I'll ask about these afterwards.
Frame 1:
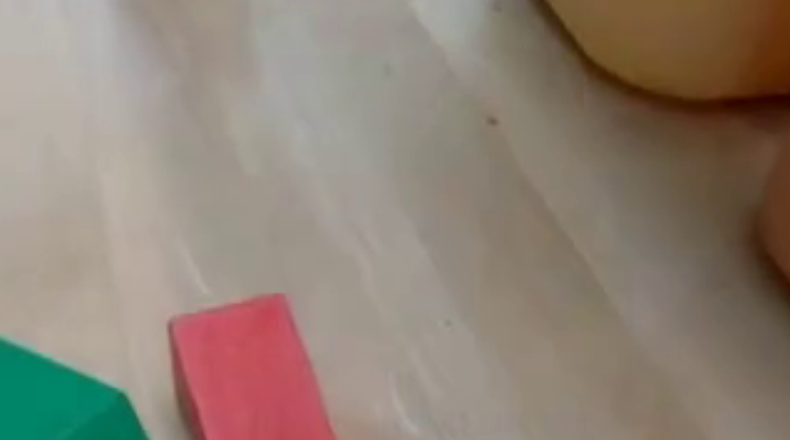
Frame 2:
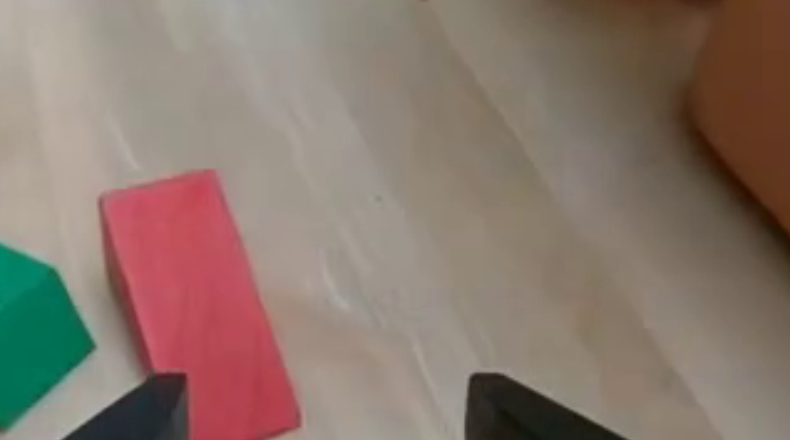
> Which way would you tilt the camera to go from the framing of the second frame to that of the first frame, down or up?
up
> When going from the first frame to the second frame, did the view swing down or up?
down
